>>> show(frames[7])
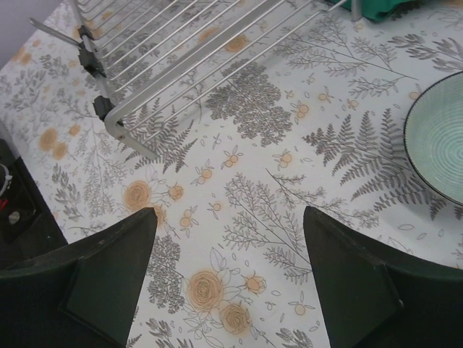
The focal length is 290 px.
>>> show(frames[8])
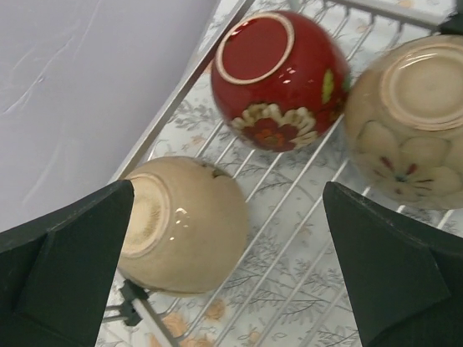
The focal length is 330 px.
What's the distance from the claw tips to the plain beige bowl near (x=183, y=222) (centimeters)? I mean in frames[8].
8.3cm.
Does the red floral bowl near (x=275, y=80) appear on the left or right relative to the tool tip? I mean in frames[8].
Right.
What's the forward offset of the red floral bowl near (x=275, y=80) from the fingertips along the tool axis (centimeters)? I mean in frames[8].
9.2cm.
